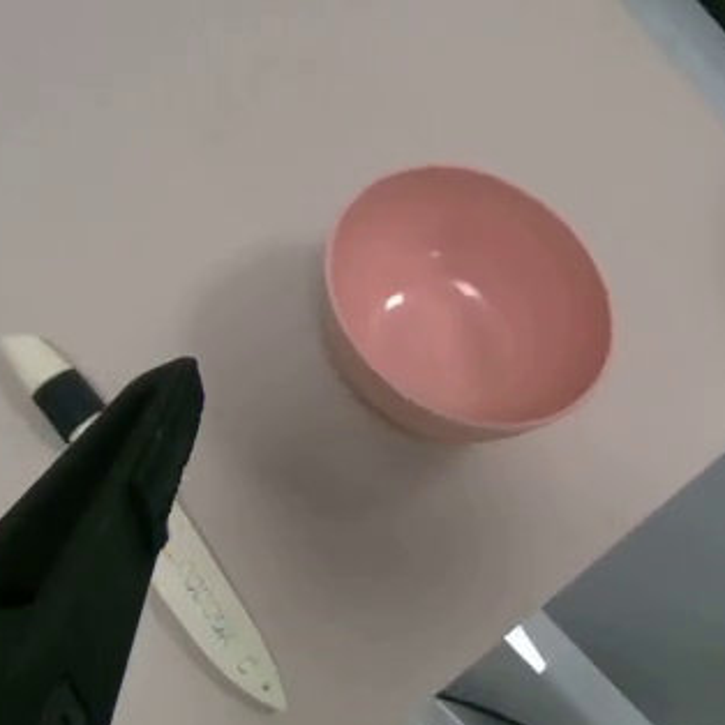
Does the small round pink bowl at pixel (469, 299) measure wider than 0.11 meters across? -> yes
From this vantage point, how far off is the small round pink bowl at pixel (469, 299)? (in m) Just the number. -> 0.438
